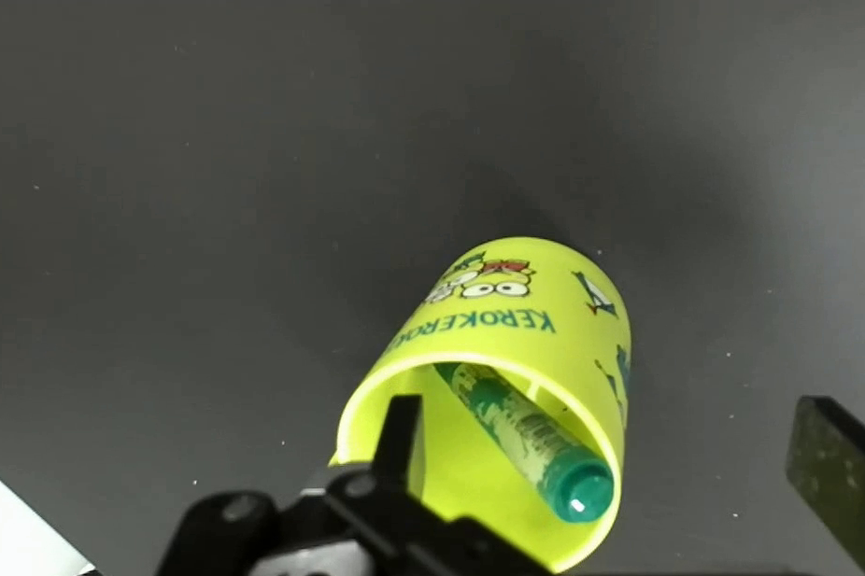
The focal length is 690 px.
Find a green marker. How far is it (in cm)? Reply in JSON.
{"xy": [565, 470], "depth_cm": 18.3}
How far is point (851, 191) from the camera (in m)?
0.231
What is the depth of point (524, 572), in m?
0.088
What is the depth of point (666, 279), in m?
0.261
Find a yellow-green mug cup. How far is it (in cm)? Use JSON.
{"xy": [519, 314], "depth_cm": 20.9}
